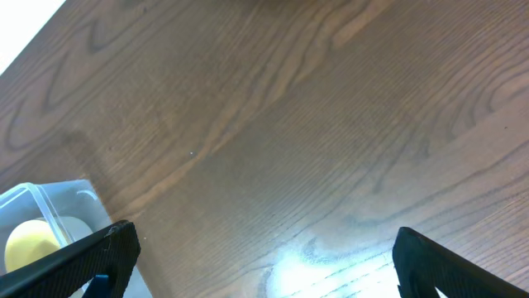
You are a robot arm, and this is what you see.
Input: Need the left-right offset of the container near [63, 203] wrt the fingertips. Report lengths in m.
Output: Left 0.288 m.
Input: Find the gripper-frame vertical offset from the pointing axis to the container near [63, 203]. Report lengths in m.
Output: Down 0.160 m.
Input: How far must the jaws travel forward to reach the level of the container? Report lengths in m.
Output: Approximately 0.241 m.
